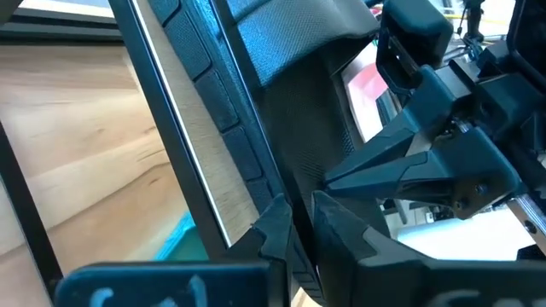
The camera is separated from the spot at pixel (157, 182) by 12 inches.
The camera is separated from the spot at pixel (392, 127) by 6 inches.
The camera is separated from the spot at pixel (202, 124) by 5 inches.
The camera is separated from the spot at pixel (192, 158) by 5 inches.
